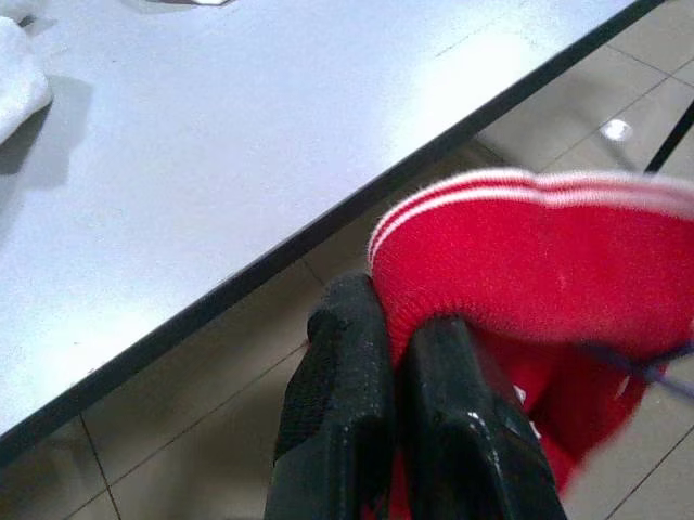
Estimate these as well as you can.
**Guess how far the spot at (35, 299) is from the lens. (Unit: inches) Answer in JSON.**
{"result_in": 7.2}

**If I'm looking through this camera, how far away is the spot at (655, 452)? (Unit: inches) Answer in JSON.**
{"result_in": 30.7}

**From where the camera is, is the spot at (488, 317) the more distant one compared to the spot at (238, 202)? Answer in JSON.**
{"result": false}

